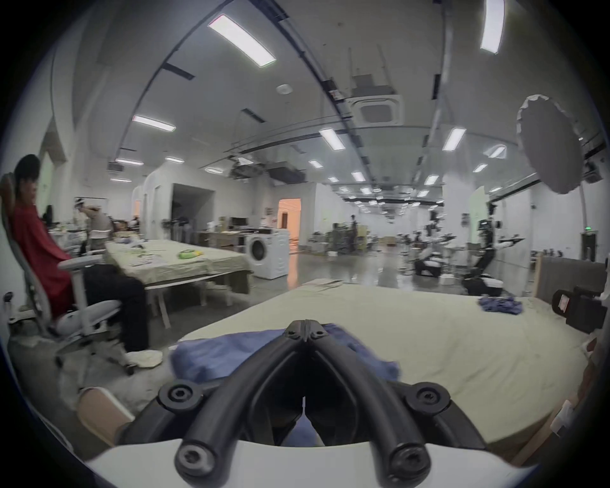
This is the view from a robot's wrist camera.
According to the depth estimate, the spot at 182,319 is 1.26 m from the camera.
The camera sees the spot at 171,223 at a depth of 4.89 m.
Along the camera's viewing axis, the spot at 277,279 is 3.03 m out.
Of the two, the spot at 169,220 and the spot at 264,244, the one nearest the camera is the spot at 264,244.
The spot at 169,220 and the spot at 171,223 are 0.14 m apart.
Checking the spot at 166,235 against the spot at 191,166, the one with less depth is the spot at 166,235.
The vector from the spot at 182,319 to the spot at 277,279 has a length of 1.87 m.
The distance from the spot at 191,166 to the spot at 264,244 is 5.55 m.
